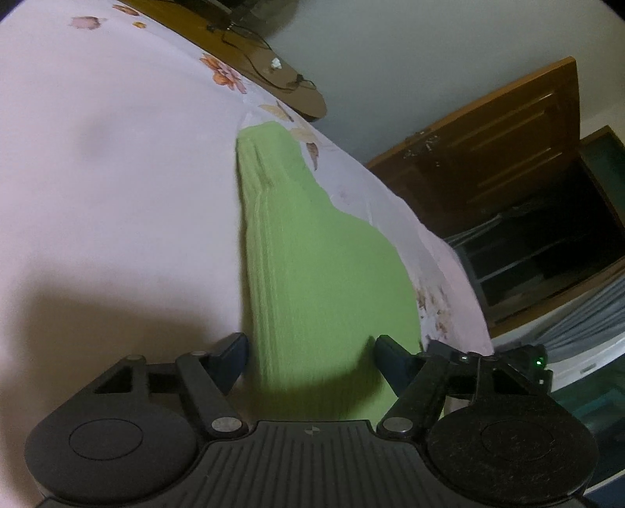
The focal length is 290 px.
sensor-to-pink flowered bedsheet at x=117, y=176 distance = 11.4 centimetres
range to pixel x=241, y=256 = 16.2 centimetres
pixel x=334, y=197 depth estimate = 33.9 centimetres
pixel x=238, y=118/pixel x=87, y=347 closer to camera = Pixel x=87, y=347
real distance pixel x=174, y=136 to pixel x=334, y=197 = 21.3 centimetres
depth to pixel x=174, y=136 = 15.9 centimetres
